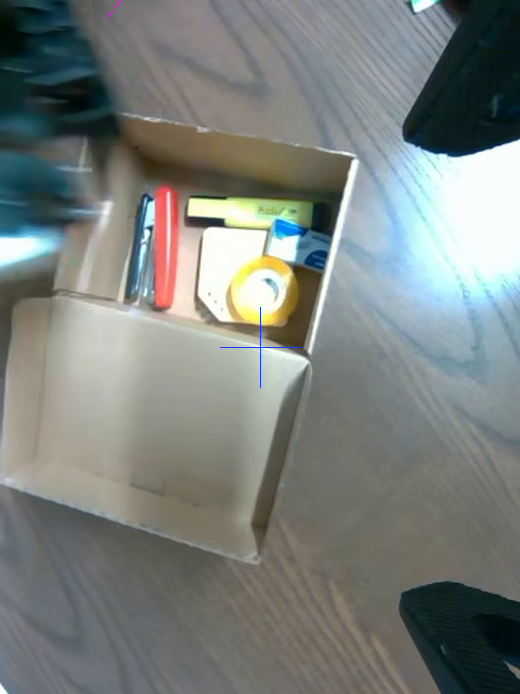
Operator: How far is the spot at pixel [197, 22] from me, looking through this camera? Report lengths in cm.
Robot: 42.7 cm
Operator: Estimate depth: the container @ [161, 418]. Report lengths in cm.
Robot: 33.1 cm
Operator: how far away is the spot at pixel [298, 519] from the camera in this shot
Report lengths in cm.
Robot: 42.0 cm
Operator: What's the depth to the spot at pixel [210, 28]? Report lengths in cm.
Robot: 42.6 cm
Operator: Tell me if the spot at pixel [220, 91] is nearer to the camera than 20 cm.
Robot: Nope
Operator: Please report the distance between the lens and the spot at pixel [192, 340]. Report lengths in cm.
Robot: 32.6 cm
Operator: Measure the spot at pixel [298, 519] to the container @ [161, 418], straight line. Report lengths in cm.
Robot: 17.5 cm
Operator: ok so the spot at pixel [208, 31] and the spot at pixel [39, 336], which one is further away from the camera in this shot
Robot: The spot at pixel [208, 31]
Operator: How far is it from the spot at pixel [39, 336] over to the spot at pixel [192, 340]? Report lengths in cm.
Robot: 11.9 cm
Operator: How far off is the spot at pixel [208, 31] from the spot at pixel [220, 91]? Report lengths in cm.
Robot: 5.4 cm
